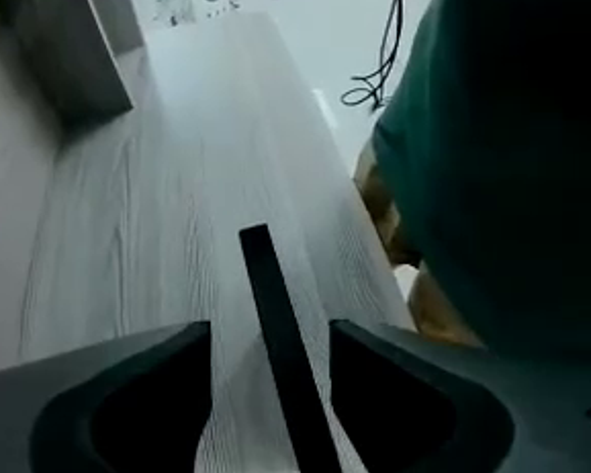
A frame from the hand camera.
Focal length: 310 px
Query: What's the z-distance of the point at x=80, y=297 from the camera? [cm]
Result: I'd estimate 31.6 centimeters.
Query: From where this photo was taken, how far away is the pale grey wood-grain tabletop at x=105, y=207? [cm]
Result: Looks like 36.8 centimeters.
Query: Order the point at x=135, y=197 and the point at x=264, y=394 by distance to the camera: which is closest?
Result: The point at x=264, y=394, I think.
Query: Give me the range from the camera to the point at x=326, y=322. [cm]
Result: Close to 32.0 centimeters.
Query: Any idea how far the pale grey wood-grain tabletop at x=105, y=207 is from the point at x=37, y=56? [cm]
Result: I'd say 27.5 centimeters.
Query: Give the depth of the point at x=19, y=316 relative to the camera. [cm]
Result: Close to 29.7 centimeters.
